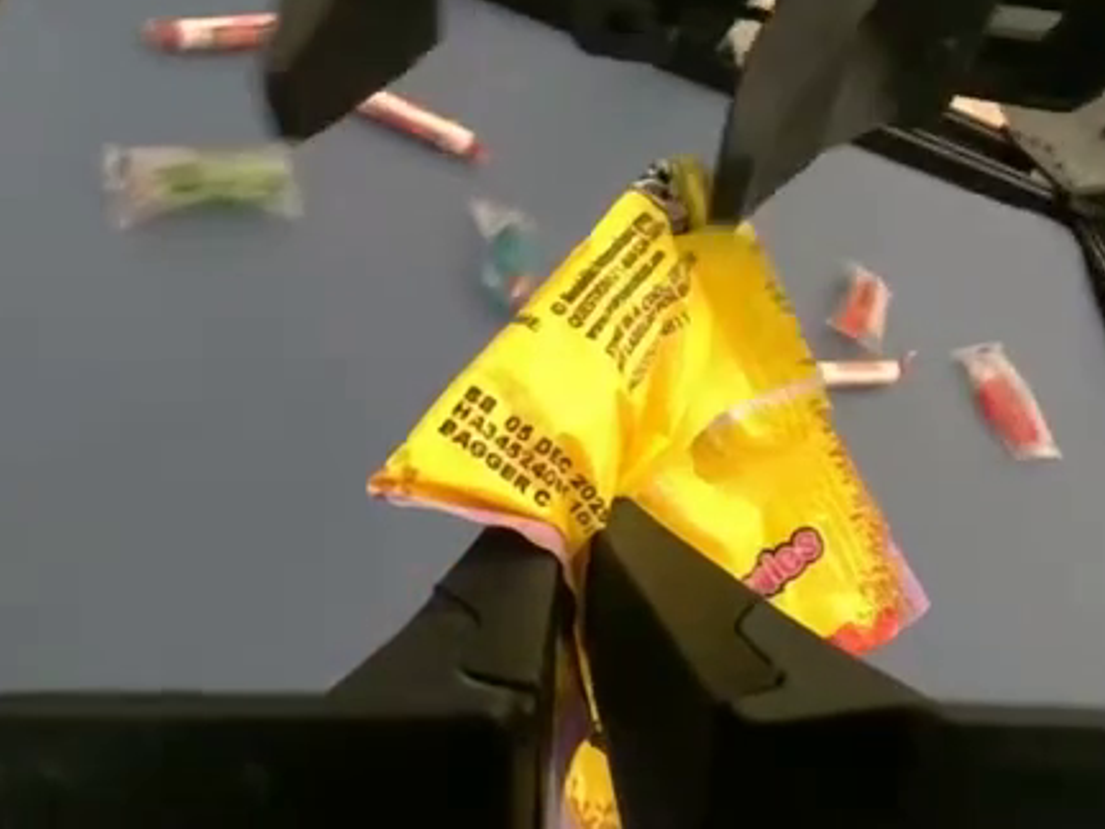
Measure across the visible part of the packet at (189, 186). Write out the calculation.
Real span ≈ 7.2 cm
Edge pixels: (106, 186), (295, 186)
Apparent span = 295 - 106 = 189 px
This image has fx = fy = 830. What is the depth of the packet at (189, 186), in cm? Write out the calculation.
Distance from the camera = focal length × real span / apparent span = 830 × 7.2 / 189 = 31.6 cm
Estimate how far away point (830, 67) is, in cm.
10.7
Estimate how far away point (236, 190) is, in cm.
32.8
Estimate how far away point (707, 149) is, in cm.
49.6
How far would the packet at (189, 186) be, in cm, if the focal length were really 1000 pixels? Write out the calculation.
Distance from the camera = focal length × real span / apparent span = 1000 × 7.2 / 189 = 38.1 cm
